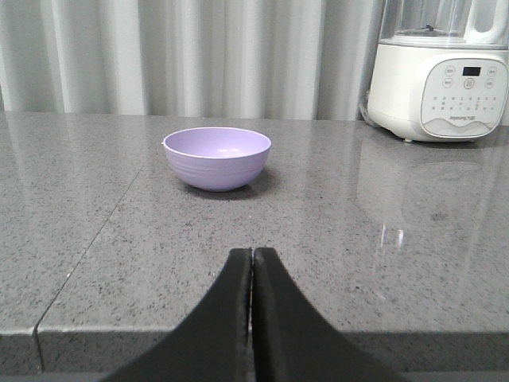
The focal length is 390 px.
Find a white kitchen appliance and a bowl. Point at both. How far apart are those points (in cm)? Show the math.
White kitchen appliance: pixel (441, 72), depth ≈ 64.3 cm
Bowl: pixel (216, 158), depth ≈ 43.1 cm
Difference across the image ≈ 37.4 cm
Depth difference = 64.3 - 43.1 = 21.2 cm
Total distance = sqrt(difference across the image^2 + depth difference^2) = sqrt(37.4^2 + 21.2^2) = 43.0 cm
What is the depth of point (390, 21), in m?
0.824
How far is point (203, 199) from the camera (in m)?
0.467
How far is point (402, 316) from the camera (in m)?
0.293
